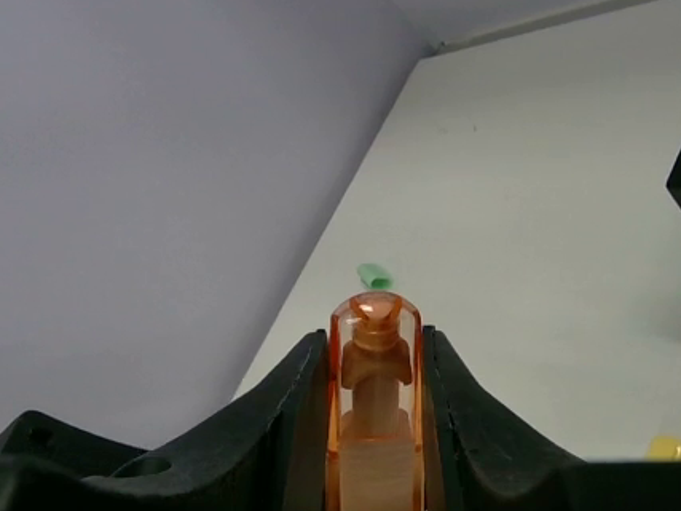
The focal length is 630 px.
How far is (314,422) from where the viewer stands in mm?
117

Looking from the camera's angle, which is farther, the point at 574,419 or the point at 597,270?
the point at 597,270

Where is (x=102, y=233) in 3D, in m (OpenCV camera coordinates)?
(-0.242, -0.022, 0.668)

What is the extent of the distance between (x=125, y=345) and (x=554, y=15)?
0.604 metres

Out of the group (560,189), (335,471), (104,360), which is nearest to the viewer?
(335,471)

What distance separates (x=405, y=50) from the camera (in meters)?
0.861

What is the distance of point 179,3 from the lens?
2.275ft

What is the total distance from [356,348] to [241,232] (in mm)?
625

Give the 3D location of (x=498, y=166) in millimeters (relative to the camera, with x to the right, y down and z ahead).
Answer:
(153, -86, 602)

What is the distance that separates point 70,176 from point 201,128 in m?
0.146

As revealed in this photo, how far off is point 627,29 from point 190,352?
1.852 feet

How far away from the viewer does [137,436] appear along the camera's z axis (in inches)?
27.65

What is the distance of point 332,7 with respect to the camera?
79.4 centimetres

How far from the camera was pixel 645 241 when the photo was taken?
0.435 meters

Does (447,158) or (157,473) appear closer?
(157,473)

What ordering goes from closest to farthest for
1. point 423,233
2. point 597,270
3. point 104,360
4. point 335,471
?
1. point 335,471
2. point 597,270
3. point 423,233
4. point 104,360

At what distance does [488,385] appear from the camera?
0.471 metres

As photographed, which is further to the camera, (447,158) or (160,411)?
(160,411)

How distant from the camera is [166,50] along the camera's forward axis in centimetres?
69.0

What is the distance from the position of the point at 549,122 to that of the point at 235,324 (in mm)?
419

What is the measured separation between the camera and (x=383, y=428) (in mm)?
147

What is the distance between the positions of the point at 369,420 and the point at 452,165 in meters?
0.543

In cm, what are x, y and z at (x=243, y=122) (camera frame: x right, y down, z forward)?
(-11.1, -15.3, 74.2)
